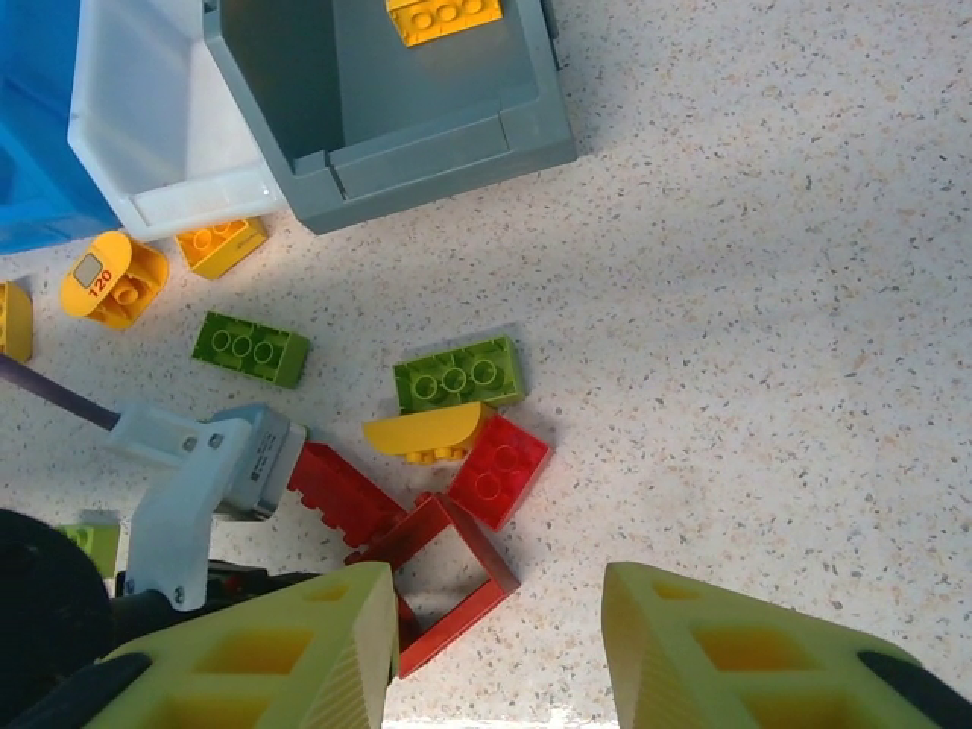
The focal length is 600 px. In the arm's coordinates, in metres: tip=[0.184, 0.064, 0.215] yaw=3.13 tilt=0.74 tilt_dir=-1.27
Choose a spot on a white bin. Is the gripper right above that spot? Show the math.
White bin: pixel (151, 123)
Where the gripper would land: (613, 537)
Offset right in the image ≈ -0.281 m
Offset up in the image ≈ 0.265 m
Image right, in the arm's axes = (cos(yaw), sin(yaw)) = (cos(3.13), sin(3.13)) = (-1.000, 0.012)
Image up, in the arm's axes = (-sin(yaw), cos(yaw)) = (-0.012, -1.000)
Move = offset right × image right + offset up × image up = -0.281 × (-1.000, 0.012) + 0.265 × (-0.012, -1.000) = (0.278, -0.268) m
New position = tip + move = (0.184, 0.064) + (0.278, -0.268) = (0.462, -0.204) m
Distance to move = √(0.278² + (-0.268)²) = 0.386 m
Lined up (within 0.02 m)? 0.386 ≥ 0.02, so no
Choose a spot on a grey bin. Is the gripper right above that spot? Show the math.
Grey bin: pixel (456, 123)
Where the gripper would land: (613, 537)
Offset right in the image ≈ -0.058 m
Offset up in the image ≈ 0.198 m
Image right, in the arm's axes = (cos(yaw), sin(yaw)) = (cos(3.13), sin(3.13)) = (-1.000, 0.012)
Image up, in the arm's axes = (-sin(yaw), cos(yaw)) = (-0.012, -1.000)
Move = offset right × image right + offset up × image up = -0.058 × (-1.000, 0.012) + 0.198 × (-0.012, -1.000) = (0.056, -0.199) m
New position = tip + move = (0.184, 0.064) + (0.056, -0.199) = (0.240, -0.135) m
Distance to move = √(0.056² + (-0.199)²) = 0.207 m
Lined up (within 0.02 m)? 0.207 ≥ 0.02, so no
